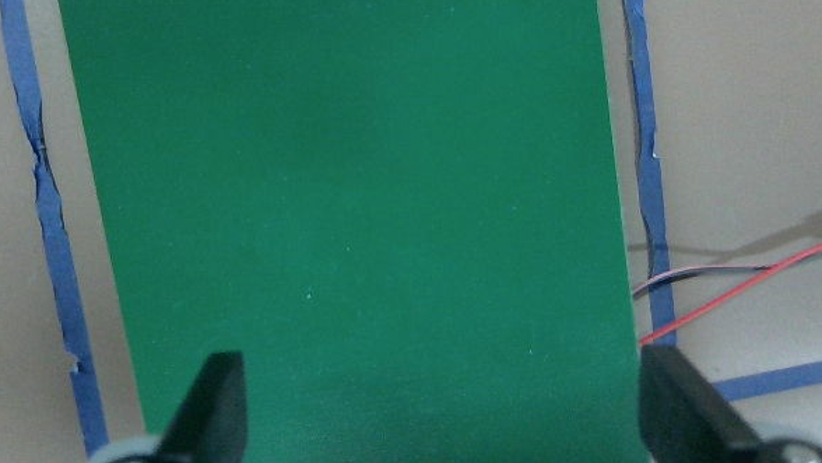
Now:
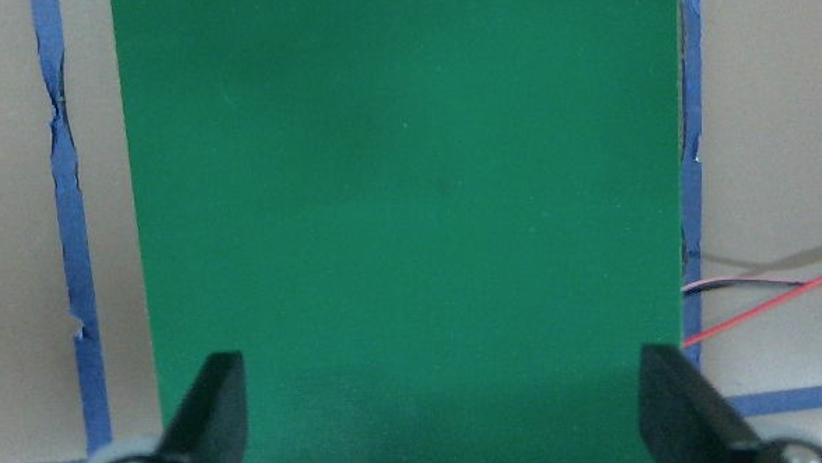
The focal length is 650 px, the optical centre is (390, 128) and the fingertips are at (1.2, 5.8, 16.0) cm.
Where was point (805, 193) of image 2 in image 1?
[763, 180]
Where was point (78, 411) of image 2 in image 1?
[80, 445]
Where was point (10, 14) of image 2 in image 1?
out of view
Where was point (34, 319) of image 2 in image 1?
[30, 358]
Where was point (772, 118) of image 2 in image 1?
[724, 111]
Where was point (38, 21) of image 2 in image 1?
[15, 75]
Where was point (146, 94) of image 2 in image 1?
[106, 117]
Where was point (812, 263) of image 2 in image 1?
[775, 247]
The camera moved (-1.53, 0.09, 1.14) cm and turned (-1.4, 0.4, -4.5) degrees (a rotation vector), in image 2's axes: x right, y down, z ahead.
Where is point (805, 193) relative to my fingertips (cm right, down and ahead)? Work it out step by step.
Same point in image 1: (763, 180)
Lens distortion: small
Corrected for the turn = (763, 180) rotated by (1.4, -0.4, 4.5) degrees = (752, 193)
Shift in x = 752 - 805 = -53 px
Pixels from centre = 752 - 390 = 362 px
Depth = (focal length * move right - pixels from centre * move ahead) / shift = (650 * (-1.53) - 362 * 1.14) / (-53) = (-994.5 - 412.68) / (-53) = -1407.18 / (-53) = 26.6 cm
Right of the camera = (x - centre x) * depth / focal length = (805 - 390) * 26.6 / 650 = 17.0 cm
Down from the camera = (y - centre y) * depth / focal length = (193 - 128) * 26.6 / 650 = 2.7 cm
Offset = (right, down, depth) - fingertips = (17.0, 2.7, 26.6) - (1.2, 5.8, 16.0) = (15.8, -3.1, 10.6) cm
Is that point where the fingertips would close? no
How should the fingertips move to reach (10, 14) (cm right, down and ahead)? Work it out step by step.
Same point in image 1: out of view, so can't triangulate
Estimated depth: about 23.4 cm
Right of the camera = (x - centre x) * depth / focal length = (10 - 390) * 23.4 / 650 = -13.7 cm
Down from the camera = (y - centre y) * depth / focal length = (14 - 128) * 23.4 / 650 = -4.1 cm
Offset = (right, down, depth) - fingertips = (-13.7, -4.1, 23.4) - (1.2, 5.8, 16.0) = (-14.9, -9.9, 7.4) cm
Is that point where the fingertips would close? no
